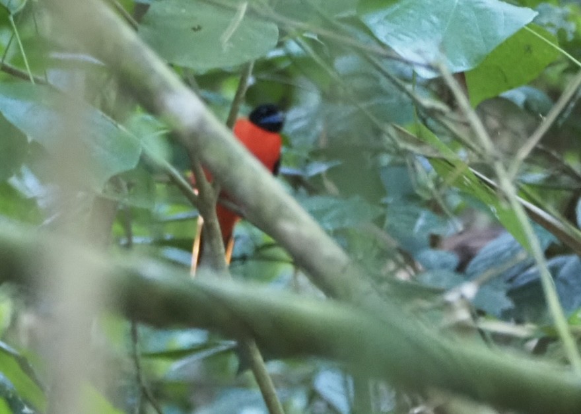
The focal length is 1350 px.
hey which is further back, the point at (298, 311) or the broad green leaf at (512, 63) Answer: the broad green leaf at (512, 63)
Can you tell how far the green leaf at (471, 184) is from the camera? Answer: roughly 1.212 m
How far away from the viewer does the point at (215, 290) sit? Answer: roughly 0.812 m
